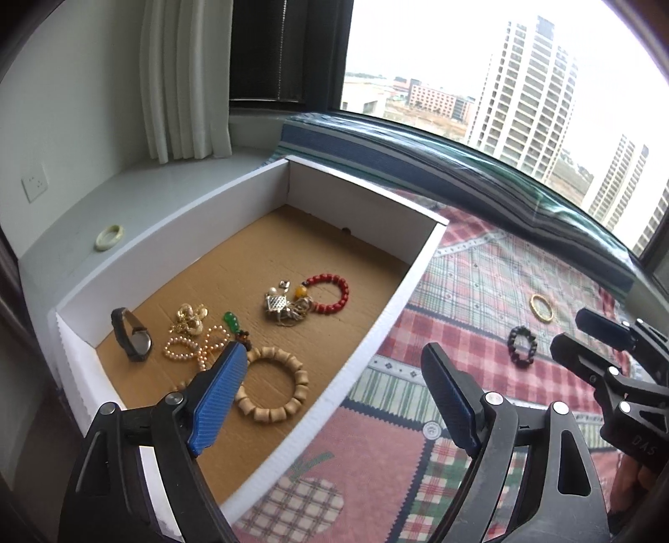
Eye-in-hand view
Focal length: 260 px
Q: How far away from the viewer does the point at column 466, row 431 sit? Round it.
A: 6 centimetres
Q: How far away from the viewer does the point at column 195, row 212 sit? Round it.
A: 33 centimetres
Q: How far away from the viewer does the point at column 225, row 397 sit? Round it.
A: 9 centimetres
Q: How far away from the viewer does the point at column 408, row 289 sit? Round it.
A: 25 centimetres
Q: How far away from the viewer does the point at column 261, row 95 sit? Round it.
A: 72 centimetres
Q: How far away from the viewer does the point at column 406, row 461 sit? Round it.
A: 22 centimetres
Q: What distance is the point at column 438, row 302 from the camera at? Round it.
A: 37 centimetres
